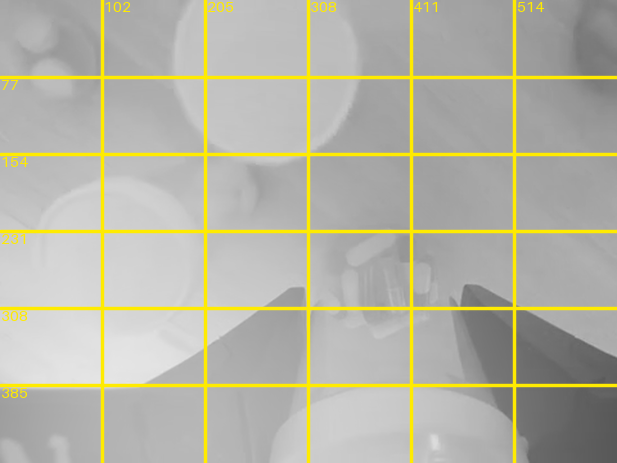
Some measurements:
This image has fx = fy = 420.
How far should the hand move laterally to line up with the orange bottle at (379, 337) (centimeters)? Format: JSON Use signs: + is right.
{"right_cm": -0.4}
